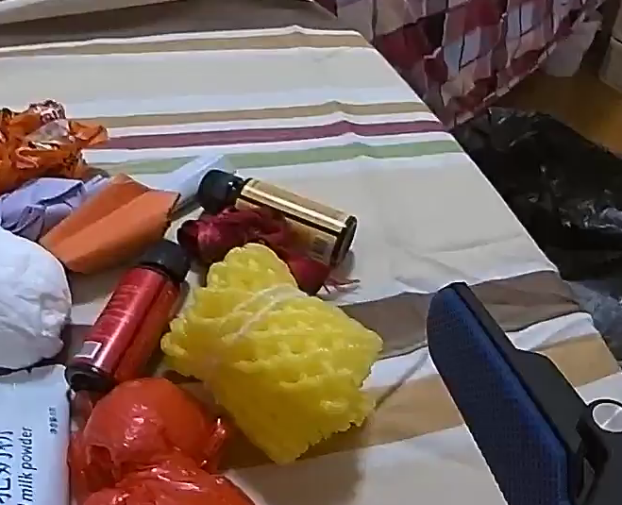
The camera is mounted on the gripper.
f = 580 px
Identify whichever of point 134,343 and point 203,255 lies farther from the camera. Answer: point 203,255
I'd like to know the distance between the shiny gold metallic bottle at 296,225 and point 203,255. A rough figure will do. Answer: 4 cm
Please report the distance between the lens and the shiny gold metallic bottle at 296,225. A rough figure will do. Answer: 24 cm
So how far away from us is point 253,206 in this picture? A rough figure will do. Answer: 25 cm
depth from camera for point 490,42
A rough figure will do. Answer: 96 cm
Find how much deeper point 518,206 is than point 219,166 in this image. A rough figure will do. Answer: 21 cm
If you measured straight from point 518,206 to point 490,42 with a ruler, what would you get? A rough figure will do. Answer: 59 cm
